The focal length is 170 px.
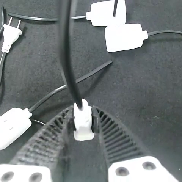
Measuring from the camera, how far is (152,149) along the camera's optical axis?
7.79 inches

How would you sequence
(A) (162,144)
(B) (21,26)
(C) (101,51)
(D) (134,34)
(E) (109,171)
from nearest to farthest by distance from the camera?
(E) (109,171), (A) (162,144), (D) (134,34), (C) (101,51), (B) (21,26)

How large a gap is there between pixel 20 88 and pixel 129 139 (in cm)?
18.5

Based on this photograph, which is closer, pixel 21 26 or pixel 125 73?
pixel 125 73

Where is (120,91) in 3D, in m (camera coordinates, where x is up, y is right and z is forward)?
(-0.001, 0.038, 0.220)

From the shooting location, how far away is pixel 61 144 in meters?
0.091

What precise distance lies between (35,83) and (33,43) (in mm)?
61

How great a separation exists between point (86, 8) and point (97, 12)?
3.1cm

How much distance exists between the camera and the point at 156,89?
0.216 m

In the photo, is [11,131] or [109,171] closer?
[109,171]

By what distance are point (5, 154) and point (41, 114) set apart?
63 mm

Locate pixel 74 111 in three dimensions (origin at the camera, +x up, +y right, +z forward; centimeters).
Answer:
(-1.4, -1.1, 12.1)

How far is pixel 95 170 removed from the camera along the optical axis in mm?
199

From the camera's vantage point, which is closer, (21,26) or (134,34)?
(134,34)

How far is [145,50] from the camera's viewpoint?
9.12 inches

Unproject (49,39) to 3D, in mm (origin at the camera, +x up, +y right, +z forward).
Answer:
(75, -61, 252)

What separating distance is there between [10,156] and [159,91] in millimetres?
199

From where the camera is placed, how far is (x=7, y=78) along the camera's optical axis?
242 mm

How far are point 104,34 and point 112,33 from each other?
26 millimetres

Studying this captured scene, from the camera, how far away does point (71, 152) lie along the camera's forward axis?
207mm

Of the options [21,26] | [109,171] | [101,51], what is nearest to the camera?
[109,171]

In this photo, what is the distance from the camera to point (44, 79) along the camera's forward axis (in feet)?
0.773

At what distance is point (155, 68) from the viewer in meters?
0.223
